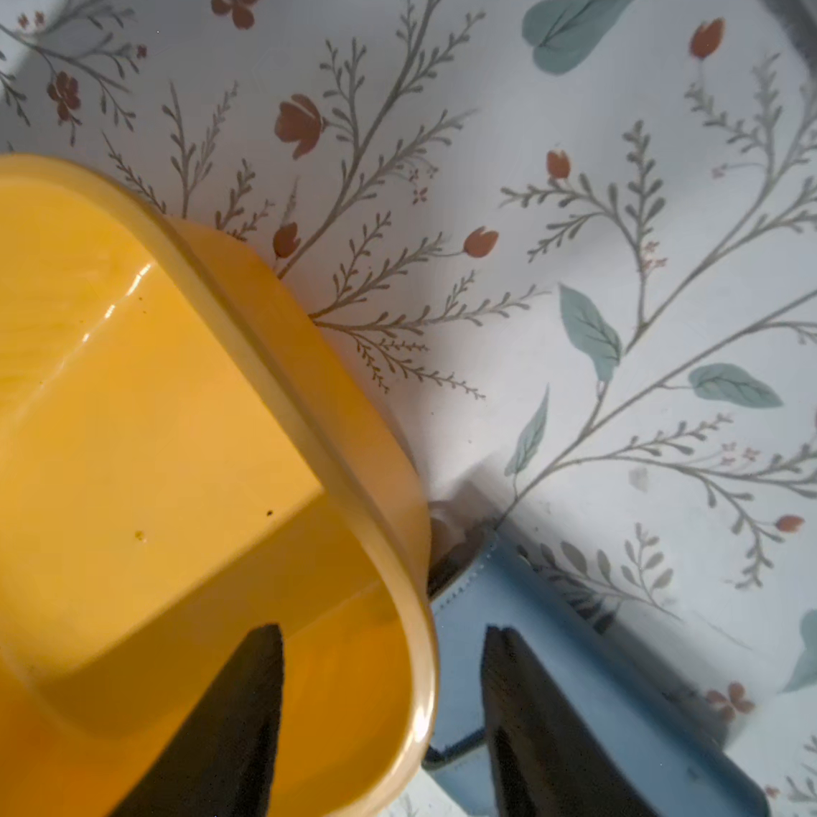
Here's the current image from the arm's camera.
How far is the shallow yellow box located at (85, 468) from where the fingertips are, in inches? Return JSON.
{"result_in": 6.4}
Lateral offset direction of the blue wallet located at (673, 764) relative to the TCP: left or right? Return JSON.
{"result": "right"}
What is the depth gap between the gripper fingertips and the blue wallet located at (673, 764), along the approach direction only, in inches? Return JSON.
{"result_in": 0.7}
